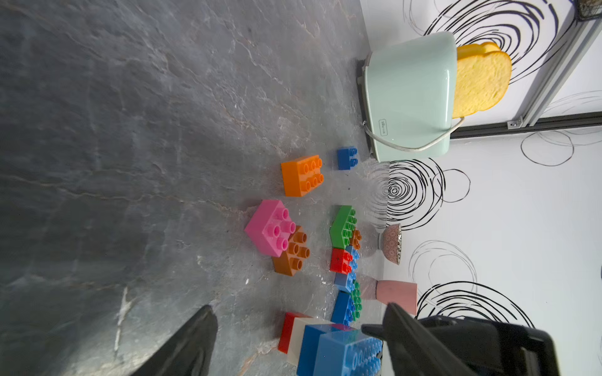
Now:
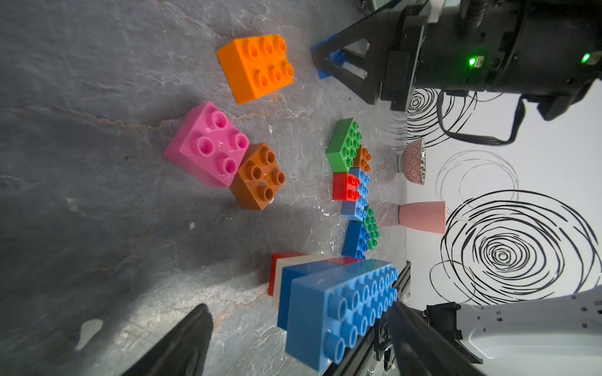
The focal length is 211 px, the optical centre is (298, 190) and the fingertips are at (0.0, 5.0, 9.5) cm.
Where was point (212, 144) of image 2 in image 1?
[279, 229]
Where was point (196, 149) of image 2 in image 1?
[271, 233]
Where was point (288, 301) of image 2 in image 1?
[315, 354]
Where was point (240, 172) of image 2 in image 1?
[286, 247]
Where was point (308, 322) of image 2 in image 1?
[329, 372]
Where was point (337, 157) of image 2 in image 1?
[338, 236]
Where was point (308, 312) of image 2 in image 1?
[330, 363]
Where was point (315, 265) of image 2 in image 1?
[325, 327]
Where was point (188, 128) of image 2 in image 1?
[266, 217]
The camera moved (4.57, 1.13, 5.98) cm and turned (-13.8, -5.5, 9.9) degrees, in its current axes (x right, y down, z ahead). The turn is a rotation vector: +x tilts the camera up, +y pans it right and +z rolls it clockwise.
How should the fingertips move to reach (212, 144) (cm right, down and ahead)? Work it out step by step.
Same point in image 1: (279, 229)
Lens distortion: small
Corrected for the turn = (279, 229) rotated by (13.8, 5.5, -9.9) degrees = (302, 179)
Shift in x = 302 - 212 = 90 px
Pixels from centre = 302 - 298 = 4 px
Depth = (focal length * move right - pixels from centre * move ahead) / shift = (211 * 4.57 - 4 * 5.98) / 90 = (964.27 - 23.92) / 90 = 940.35 / 90 = 10.4 cm
Right of the camera ≈ -4.3 cm
Down from the camera ≈ -2.1 cm
From the fingertips = (right, down, depth) - fingertips = (-4.3, -2.1, 10.4) - (0.0, 5.0, 9.5) = (-4.3, -7.1, 0.9) cm
Between the fingers? no
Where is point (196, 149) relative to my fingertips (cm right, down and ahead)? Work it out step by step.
Same point in image 1: (271, 233)
Lens distortion: small
Corrected for the turn = (271, 233) rotated by (13.8, 5.5, -9.9) degrees = (295, 184)
Shift in x = 295 - 196 = 99 px
Pixels from centre = 295 - 298 = -3 px
Depth = (focal length * move right - pixels from centre * move ahead) / shift = (211 * 4.57 - (-3) * 5.98) / 99 = (964.27 - (-17.94)) / 99 = 982.21 / 99 = 9.9 cm
Right of the camera = (x - centre x) * depth / focal length = (196 - 298) * 9.9 / 211 = -4.8 cm
Down from the camera = (y - centre y) * depth / focal length = (149 - 190) * 9.9 / 211 = -1.9 cm
From the fingertips = (right, down, depth) - fingertips = (-4.8, -1.9, 9.9) - (0.0, 5.0, 9.5) = (-4.8, -6.9, 0.4) cm
Between the fingers? no
